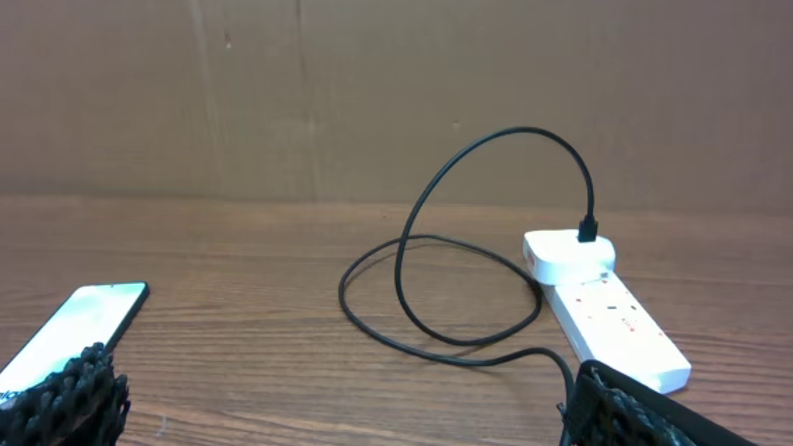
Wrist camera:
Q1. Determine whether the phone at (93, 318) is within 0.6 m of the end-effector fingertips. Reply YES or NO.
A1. YES.

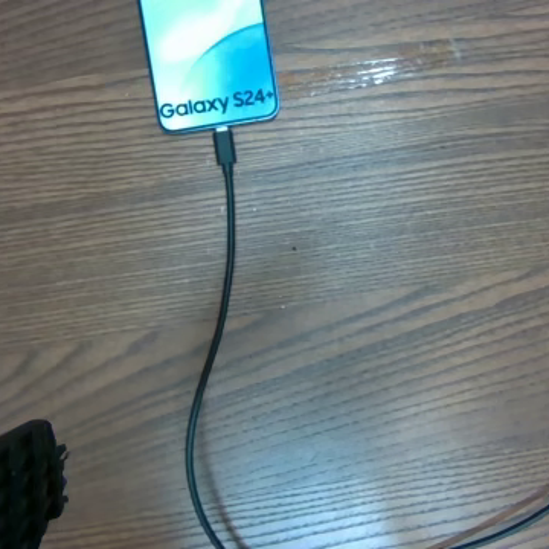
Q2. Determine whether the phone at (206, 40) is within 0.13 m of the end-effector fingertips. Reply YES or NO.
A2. NO.

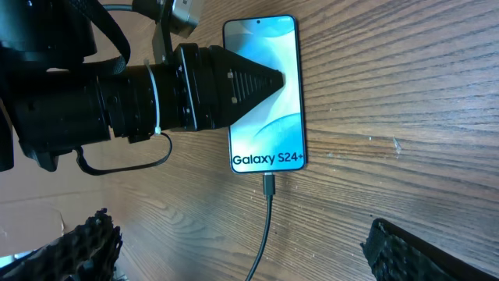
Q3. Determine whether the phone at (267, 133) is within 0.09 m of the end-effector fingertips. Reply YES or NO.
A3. NO.

